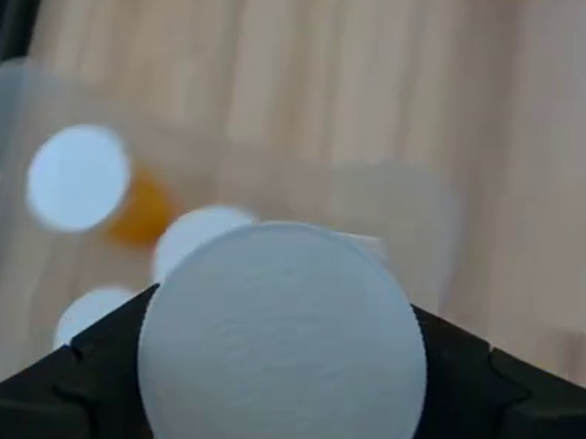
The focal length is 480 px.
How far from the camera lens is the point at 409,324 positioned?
0.240ft

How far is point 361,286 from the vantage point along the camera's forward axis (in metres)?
0.073

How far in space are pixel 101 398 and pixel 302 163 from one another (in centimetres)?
21.0

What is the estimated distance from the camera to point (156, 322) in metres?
0.070

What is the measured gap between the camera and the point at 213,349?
0.070m

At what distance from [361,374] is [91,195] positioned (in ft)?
0.504

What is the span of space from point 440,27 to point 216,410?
252mm

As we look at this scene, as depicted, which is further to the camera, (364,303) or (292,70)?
(292,70)

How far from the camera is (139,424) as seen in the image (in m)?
0.076

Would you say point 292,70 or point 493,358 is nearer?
point 493,358

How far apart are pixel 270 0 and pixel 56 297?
206mm

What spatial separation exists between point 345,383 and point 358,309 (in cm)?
1.1

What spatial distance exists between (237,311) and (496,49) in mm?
244

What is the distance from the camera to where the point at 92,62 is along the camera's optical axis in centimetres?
27.4

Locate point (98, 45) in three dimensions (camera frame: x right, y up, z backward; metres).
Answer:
(-0.117, 0.105, -0.275)

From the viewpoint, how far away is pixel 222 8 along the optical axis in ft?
0.902

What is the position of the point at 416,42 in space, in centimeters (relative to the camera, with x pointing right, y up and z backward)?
(6.4, 9.4, -26.6)

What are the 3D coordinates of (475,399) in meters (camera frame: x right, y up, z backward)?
(0.024, -0.024, -0.066)

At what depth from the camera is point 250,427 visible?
0.068 metres

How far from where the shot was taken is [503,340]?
24.8cm

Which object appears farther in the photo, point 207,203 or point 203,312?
point 207,203
